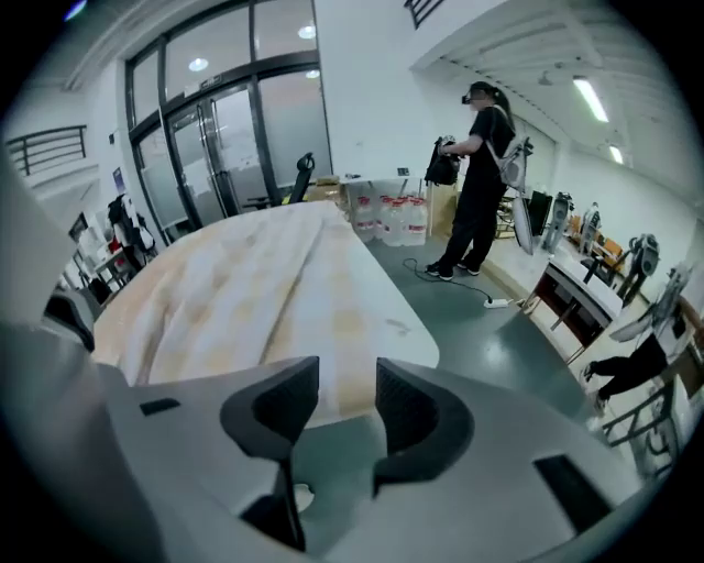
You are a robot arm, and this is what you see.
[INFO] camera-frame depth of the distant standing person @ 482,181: 88.4 centimeters
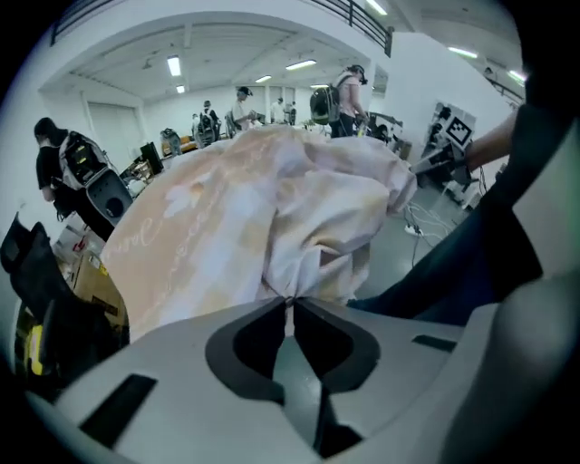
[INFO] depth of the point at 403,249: 108.4 centimeters
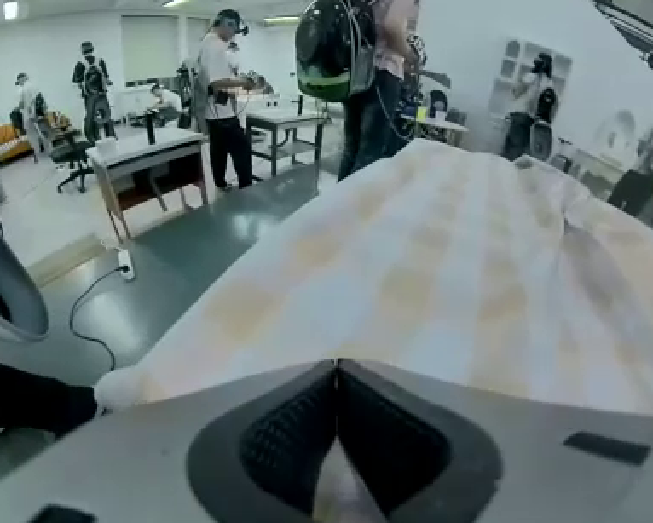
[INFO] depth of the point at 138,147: 113.5 centimeters
